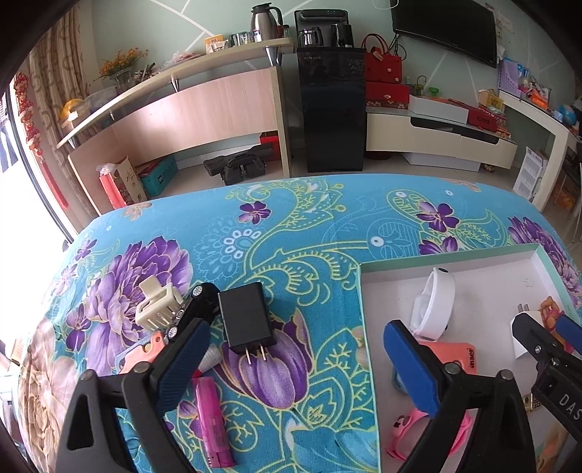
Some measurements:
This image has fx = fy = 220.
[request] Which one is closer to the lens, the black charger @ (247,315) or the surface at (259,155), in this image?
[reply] The black charger @ (247,315)
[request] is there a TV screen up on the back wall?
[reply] Yes, a dark screen is mounted at the top right.
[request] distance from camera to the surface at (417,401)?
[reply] About 6.4 cm
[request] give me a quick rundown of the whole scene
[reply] A table with a blue and purple floral cover holds a few loose items, including a black plug, a pink pen-like object and a white-lined box with more things in it. Two black gripper arms reach in from the bottom of the view. Behind the table is a room with shelves, a tall black cabinet, red bags and a wall-mounted screen.
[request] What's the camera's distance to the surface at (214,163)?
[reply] About 111.3 cm
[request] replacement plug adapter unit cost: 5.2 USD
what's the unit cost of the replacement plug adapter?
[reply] 5.2 USD
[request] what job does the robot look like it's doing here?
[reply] sorting small items into a box
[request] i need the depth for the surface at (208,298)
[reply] About 18.7 cm
